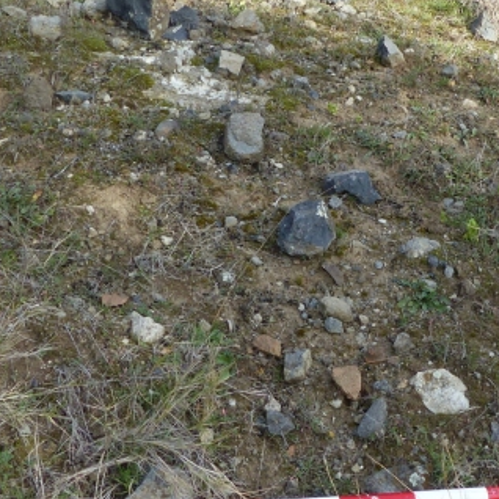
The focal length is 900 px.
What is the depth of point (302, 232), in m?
2.707
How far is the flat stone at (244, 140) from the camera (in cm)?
303.7
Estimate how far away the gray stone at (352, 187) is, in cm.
294.9
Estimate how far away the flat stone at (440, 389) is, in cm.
240.4
